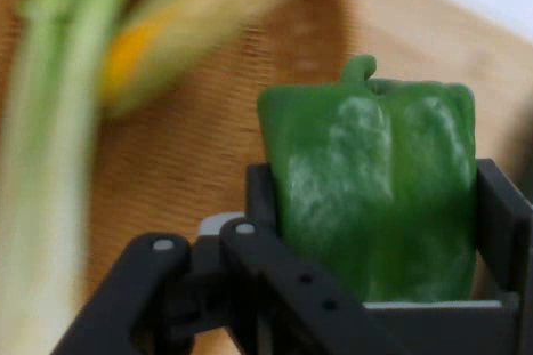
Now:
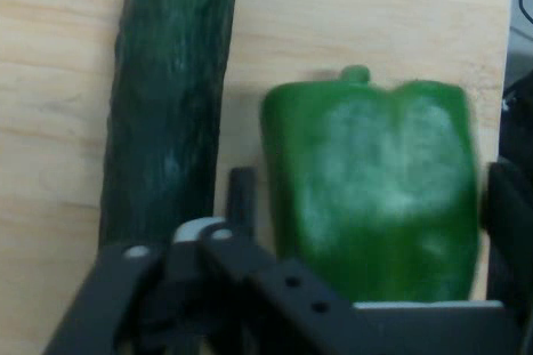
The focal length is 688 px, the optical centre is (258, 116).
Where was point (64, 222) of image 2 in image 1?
hidden
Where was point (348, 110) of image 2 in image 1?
moved
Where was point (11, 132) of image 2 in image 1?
hidden
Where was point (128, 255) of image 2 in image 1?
on the gripper
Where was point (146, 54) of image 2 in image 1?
out of view
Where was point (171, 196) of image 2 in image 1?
out of view
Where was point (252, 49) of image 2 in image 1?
out of view
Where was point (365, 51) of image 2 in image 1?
out of view
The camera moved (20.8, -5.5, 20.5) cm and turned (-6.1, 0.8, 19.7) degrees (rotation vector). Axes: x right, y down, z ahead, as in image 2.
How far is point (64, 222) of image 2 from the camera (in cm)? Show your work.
In image 1: hidden, so can't triangulate
Depth ≈ 25.6 cm
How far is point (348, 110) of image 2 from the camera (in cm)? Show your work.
In image 1: it moved, so can't triangulate
Depth ≈ 19.1 cm
